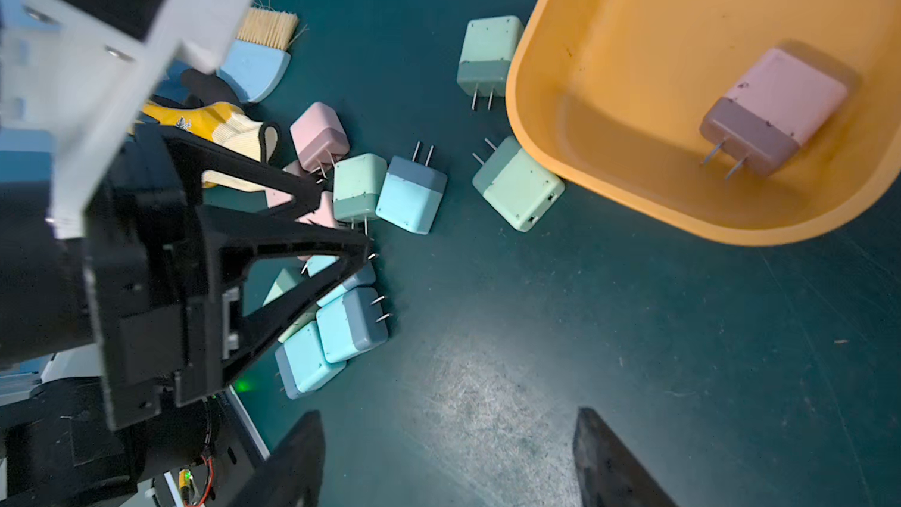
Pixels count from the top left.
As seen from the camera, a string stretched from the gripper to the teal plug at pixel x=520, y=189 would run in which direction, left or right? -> Right
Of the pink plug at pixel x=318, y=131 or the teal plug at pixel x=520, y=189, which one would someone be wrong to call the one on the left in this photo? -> The teal plug
